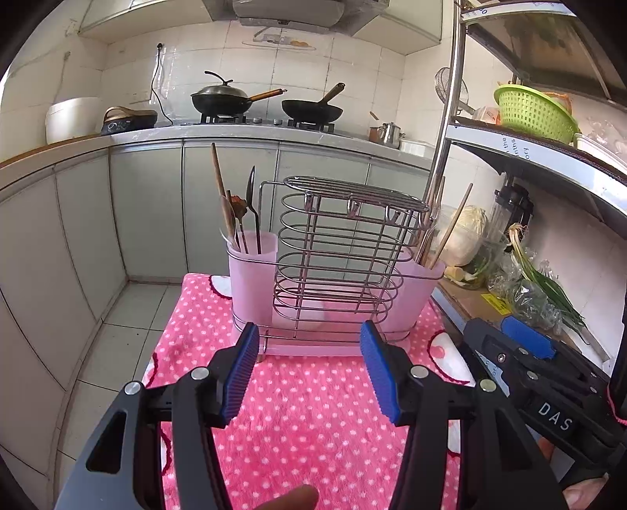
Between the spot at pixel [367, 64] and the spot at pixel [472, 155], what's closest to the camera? spot at pixel [472, 155]
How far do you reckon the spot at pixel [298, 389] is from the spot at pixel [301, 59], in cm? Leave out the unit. 161.7
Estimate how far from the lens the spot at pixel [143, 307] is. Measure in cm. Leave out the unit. 93.4
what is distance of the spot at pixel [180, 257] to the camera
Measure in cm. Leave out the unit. 102.7
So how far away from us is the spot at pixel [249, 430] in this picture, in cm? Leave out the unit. 22.5
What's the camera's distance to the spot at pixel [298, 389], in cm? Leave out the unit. 28.9
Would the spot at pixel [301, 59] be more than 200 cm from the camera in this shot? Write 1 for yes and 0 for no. 0
